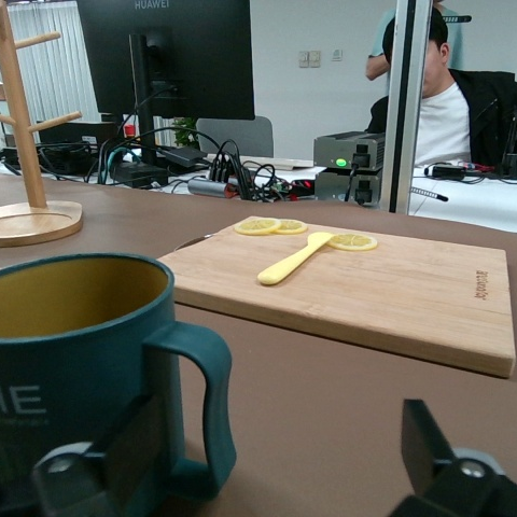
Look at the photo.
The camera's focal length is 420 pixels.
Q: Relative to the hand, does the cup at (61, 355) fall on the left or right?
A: left
